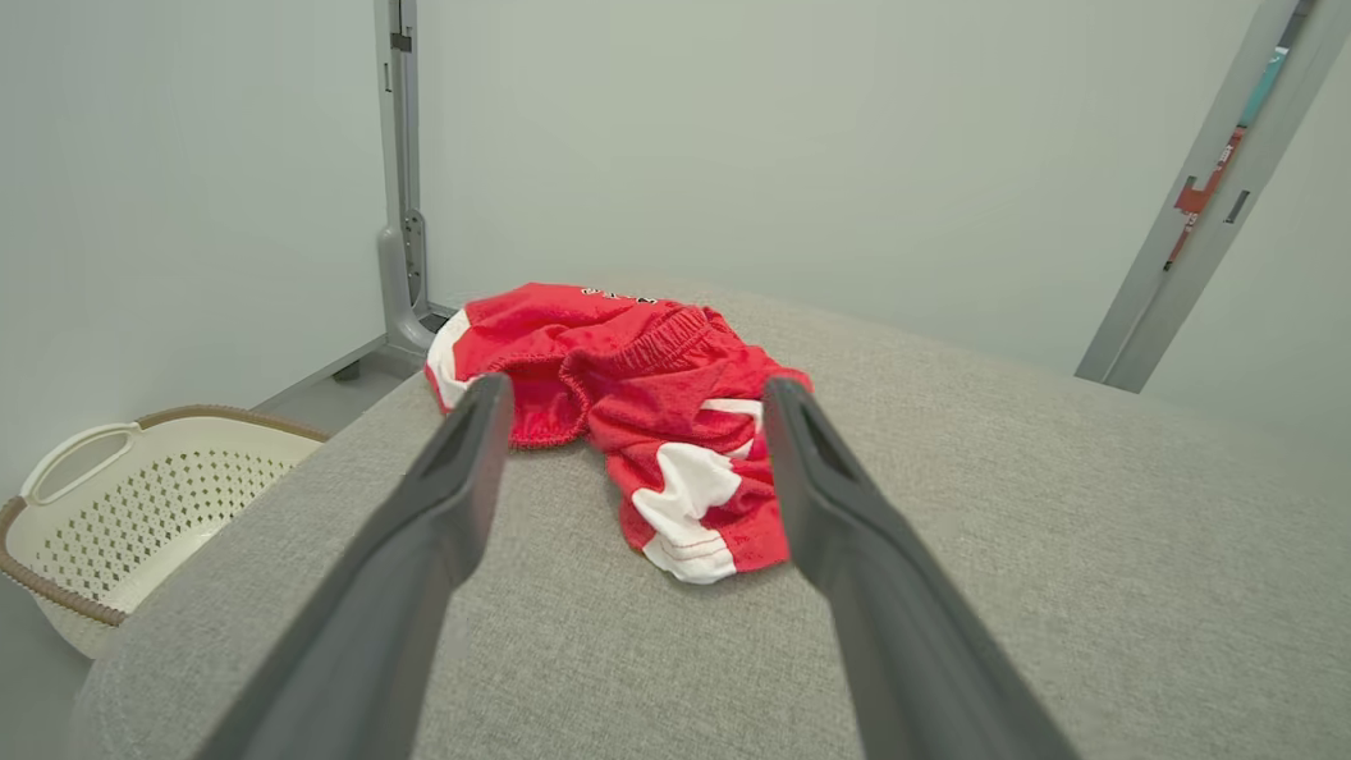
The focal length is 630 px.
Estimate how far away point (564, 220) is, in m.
0.921
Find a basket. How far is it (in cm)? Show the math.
Location: (131, 503)
Edges: (31, 593), (228, 407)
Size in the image = sqrt((228 - 31)**2 + (593 - 407)**2) = 271 px
Actual size ~ 24.3 cm
Distance from the camera = focal length * actual size / size in the image = 630 * 24.3 / 271 = 56.5 cm
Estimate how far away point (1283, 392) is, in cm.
67.2
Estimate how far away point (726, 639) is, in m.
0.240
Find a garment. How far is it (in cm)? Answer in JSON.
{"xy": [636, 413], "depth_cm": 29.4}
